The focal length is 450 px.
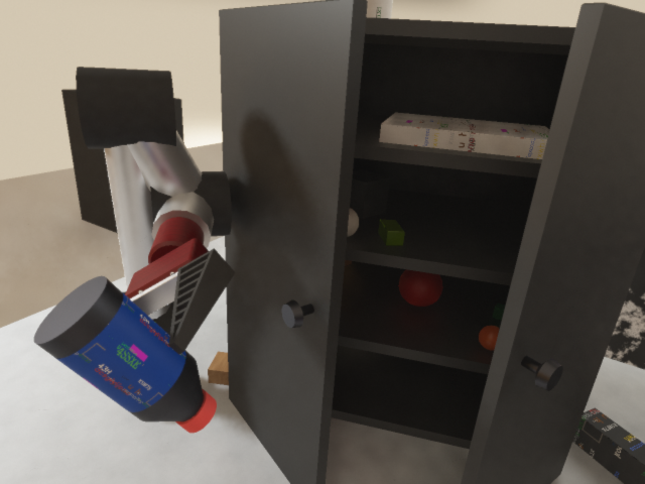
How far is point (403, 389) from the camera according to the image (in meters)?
0.735

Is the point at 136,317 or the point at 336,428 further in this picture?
the point at 336,428

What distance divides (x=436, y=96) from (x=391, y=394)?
0.515m

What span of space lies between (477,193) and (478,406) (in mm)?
374

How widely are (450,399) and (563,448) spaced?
178 mm

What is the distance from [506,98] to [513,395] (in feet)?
1.766

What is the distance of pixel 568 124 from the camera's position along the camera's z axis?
0.986ft

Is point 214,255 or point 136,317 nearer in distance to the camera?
point 136,317

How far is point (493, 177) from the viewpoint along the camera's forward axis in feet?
2.657

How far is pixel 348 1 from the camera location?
1.084ft

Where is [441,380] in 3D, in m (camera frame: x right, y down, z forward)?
(0.204, 0.237, 0.762)

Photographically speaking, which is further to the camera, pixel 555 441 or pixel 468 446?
pixel 468 446

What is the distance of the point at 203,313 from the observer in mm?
337

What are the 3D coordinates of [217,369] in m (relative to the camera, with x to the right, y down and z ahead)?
(-0.174, 0.210, 0.735)

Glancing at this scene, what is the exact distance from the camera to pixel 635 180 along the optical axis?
0.401m

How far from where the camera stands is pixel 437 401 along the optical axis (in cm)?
71.4

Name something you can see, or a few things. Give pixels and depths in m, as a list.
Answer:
- ball (489, 337): 0.606 m
- book (466, 135): 0.523 m
- bottle (125, 356): 0.280 m

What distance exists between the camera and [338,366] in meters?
0.780
